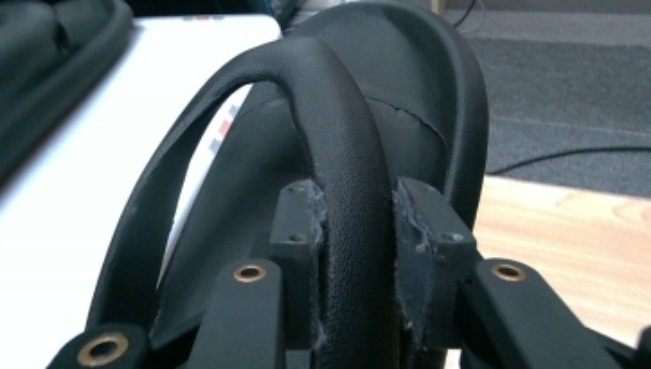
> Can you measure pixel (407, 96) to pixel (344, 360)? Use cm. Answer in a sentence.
The direct distance between pixel (407, 96) and pixel (344, 360) works out to 11.2cm.
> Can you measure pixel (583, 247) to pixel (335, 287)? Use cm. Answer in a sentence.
The direct distance between pixel (583, 247) and pixel (335, 287) works out to 30.1cm.
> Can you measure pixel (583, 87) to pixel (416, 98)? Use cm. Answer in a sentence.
The direct distance between pixel (583, 87) and pixel (416, 98) works out to 131.2cm.
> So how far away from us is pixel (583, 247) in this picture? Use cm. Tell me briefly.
Pixel (583, 247) is at a depth of 30.7cm.
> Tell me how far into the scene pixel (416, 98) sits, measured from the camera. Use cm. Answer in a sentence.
Relative to the camera, pixel (416, 98) sits at a depth of 15.6cm.
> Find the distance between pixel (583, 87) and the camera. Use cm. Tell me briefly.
The range from the camera to pixel (583, 87) is 119.6cm.
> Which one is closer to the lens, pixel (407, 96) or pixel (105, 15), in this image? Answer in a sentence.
Looking at pixel (407, 96) and pixel (105, 15), what sits nearer the lens is pixel (407, 96).
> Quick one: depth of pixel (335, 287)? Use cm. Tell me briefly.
The depth at pixel (335, 287) is 8.5cm.
